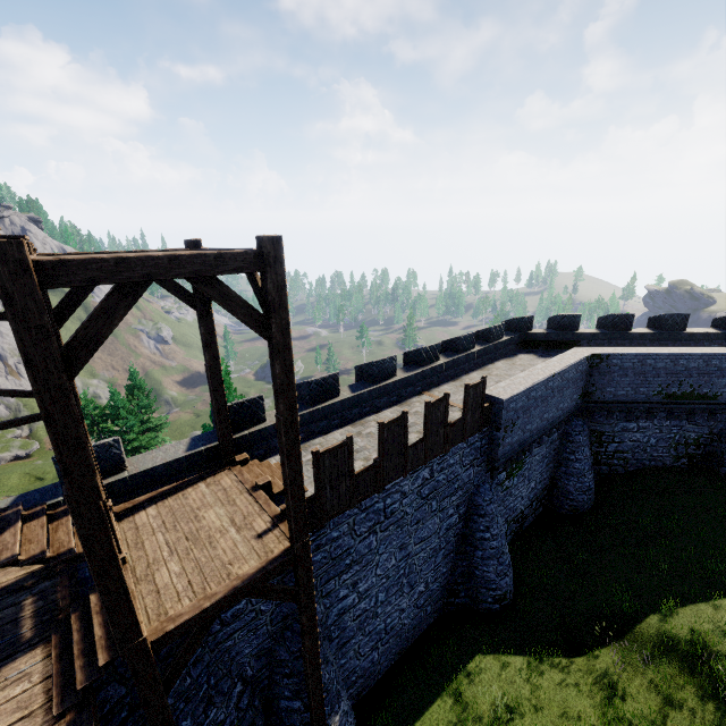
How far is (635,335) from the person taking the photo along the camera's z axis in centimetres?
2138

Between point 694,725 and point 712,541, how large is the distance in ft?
27.2

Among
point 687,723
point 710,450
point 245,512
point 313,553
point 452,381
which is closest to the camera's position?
point 245,512

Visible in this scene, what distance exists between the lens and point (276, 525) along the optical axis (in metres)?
8.05

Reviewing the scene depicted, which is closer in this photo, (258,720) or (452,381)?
(258,720)

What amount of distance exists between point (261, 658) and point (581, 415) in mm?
18366

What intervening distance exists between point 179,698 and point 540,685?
37.5ft

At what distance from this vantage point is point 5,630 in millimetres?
6660

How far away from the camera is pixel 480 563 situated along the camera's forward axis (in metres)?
14.4

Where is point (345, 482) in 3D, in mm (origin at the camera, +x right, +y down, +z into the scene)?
(-457, 3109, 9430)

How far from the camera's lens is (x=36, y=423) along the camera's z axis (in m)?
63.6

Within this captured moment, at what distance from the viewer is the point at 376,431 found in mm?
13188

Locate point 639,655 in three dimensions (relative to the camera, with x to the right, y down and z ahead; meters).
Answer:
(9.40, 9.95, 12.36)

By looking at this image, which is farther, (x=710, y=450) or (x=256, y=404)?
(x=710, y=450)

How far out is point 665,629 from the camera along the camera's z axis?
12680mm

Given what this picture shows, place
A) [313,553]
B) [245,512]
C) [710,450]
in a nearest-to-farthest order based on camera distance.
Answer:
[245,512] → [313,553] → [710,450]

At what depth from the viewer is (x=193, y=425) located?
7100 centimetres

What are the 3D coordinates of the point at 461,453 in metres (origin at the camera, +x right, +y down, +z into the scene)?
(3.52, 3.23, 13.01)

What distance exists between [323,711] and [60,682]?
20.8 ft

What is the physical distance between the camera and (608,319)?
2167 cm

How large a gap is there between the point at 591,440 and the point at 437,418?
13641 millimetres

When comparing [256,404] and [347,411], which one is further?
[347,411]

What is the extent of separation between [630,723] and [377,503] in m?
9.82
